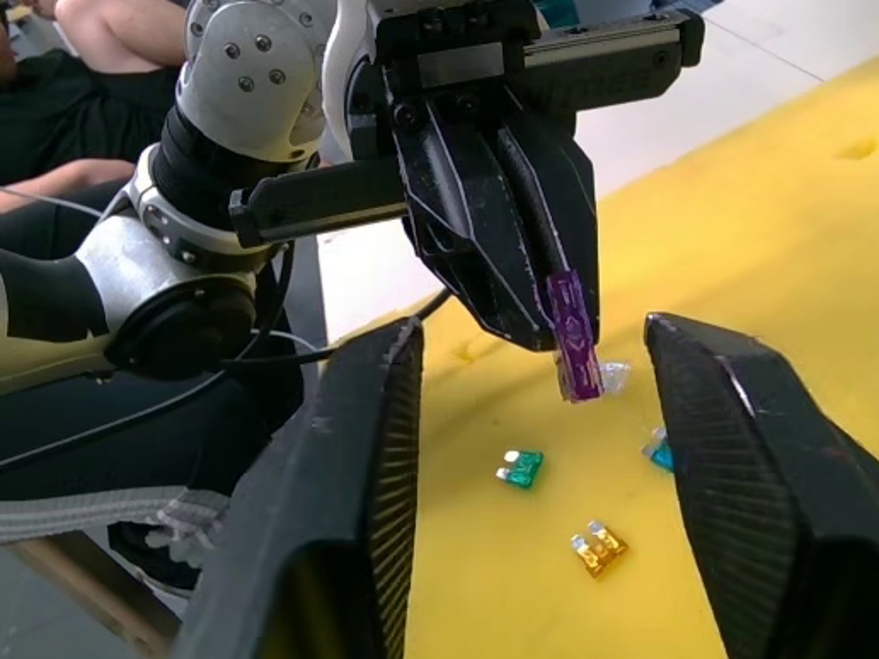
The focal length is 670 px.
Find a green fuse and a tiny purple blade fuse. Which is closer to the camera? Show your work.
Green fuse: pixel (522, 462), depth ≈ 31.6 cm
Tiny purple blade fuse: pixel (574, 358), depth ≈ 9.8 cm
Compare the depths: 9.8 < 31.6
Closer to the camera: tiny purple blade fuse
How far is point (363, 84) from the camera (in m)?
0.17
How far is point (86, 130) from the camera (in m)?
1.09
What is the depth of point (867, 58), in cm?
47.8
